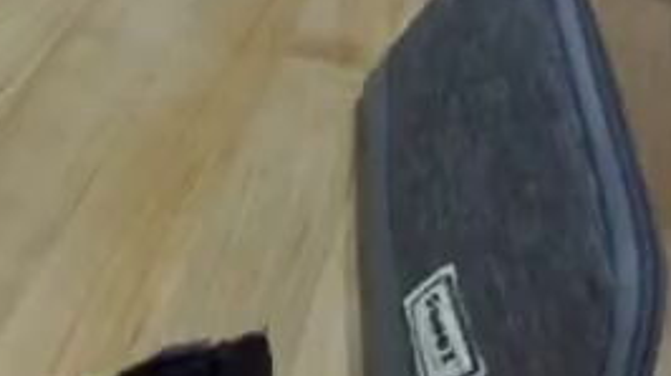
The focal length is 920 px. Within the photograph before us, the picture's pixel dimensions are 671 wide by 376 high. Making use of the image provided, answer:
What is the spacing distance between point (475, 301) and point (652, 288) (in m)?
0.05

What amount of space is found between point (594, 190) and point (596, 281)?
27 millimetres

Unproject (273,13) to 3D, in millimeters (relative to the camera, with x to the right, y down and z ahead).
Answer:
(-29, -79, 434)

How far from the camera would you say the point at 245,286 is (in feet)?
1.03

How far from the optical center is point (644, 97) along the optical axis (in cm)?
44.1

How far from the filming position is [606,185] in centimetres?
23.9

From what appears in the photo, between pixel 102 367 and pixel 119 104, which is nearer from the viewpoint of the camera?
pixel 102 367

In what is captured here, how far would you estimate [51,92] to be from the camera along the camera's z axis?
14.45 inches

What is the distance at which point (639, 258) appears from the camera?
0.737ft

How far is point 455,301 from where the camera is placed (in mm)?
259

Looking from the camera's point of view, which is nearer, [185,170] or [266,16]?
[185,170]

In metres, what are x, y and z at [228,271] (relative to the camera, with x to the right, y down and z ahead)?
(-0.038, 0.029, 0.318)

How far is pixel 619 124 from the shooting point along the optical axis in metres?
0.26

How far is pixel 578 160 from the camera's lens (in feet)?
0.82

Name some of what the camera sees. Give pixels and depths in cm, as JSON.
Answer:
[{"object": "bag", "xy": [510, 258], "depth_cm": 25.0}]

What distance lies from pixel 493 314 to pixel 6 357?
14.8 centimetres

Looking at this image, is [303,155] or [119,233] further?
[303,155]

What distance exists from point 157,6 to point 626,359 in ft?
0.92
